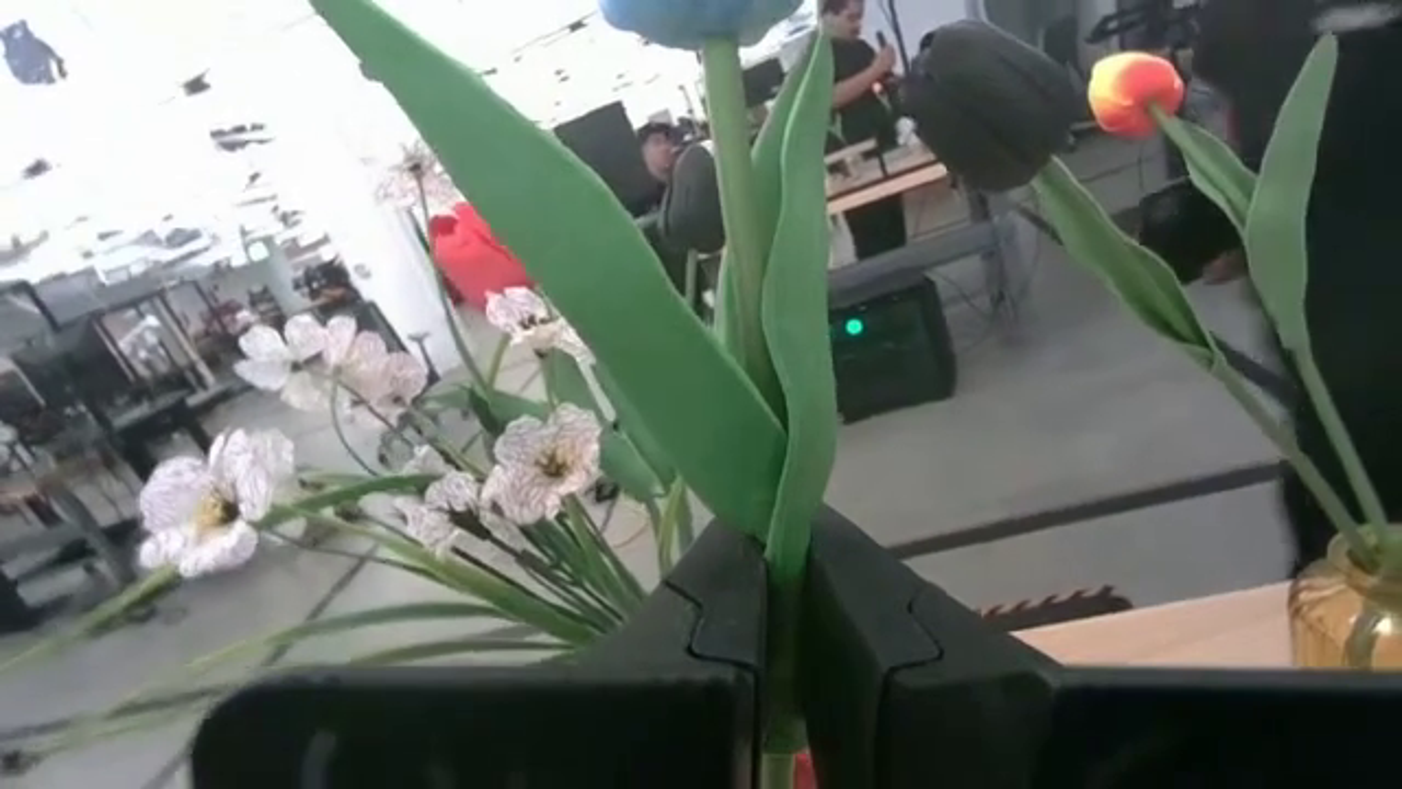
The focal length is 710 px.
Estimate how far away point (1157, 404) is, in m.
2.270
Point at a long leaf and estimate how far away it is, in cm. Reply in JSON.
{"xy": [548, 204], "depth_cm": 8.9}
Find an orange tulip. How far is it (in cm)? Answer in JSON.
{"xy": [1135, 84], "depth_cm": 30.1}
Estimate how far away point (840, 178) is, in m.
2.926
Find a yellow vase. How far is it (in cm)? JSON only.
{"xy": [1346, 601], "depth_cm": 25.1}
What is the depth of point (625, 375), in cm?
9.3
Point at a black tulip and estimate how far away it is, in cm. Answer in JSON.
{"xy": [995, 106], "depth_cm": 18.9}
